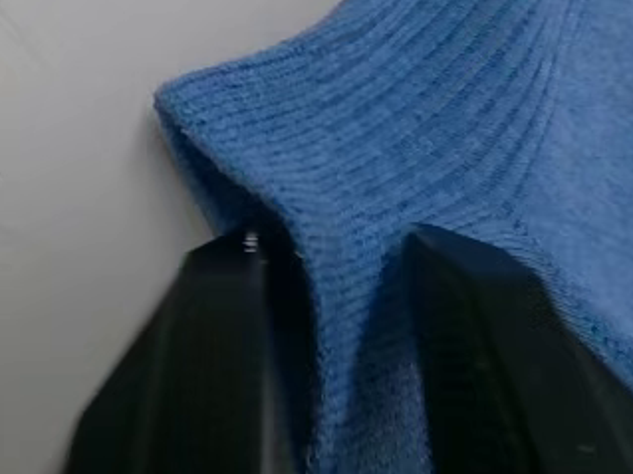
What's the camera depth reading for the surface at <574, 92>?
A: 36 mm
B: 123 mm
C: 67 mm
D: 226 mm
B

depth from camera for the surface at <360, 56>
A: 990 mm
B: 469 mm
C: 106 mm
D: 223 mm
C

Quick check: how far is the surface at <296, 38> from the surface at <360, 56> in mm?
9 mm

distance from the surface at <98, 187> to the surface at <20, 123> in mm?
12 mm

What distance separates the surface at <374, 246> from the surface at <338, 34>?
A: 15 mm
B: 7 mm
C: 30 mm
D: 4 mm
C

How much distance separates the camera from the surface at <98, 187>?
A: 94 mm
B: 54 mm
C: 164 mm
A

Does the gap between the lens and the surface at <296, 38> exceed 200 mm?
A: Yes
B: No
B

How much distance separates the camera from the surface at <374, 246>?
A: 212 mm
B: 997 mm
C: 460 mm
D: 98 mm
D

